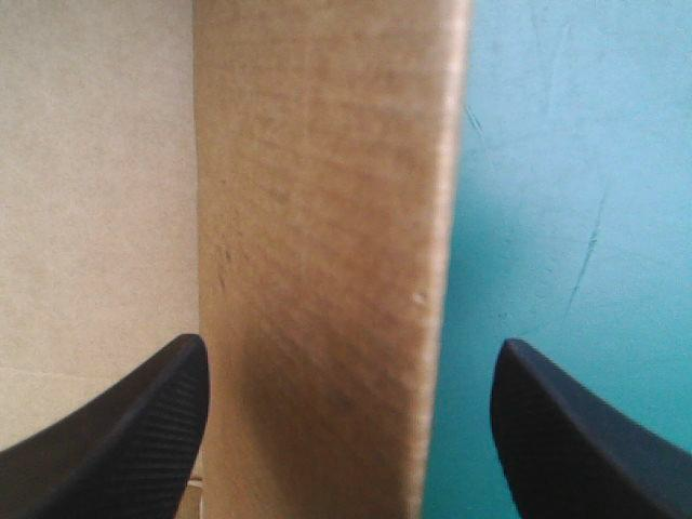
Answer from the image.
Farther one, point 545,35 or point 47,384?
Point 47,384.
Tell me how far into the scene point 586,194 sits, measured from the camera. Give it in cm.
Roughly 16.9cm.
What's the 3D distance point 586,194 to point 47,384? Give it in cm.
Roughly 20.3cm.
What depth would a depth sensor at the camera report for point 52,87? Give it in cm.
Roughly 18.0cm.
